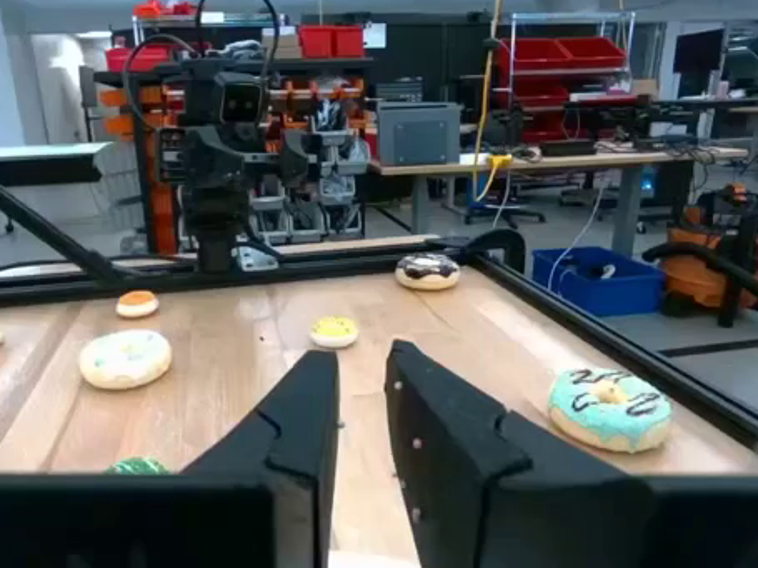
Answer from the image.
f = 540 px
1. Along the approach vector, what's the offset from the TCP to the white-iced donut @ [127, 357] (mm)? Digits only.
320
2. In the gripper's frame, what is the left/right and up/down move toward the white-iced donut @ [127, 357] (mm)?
172 to the left, 180 down
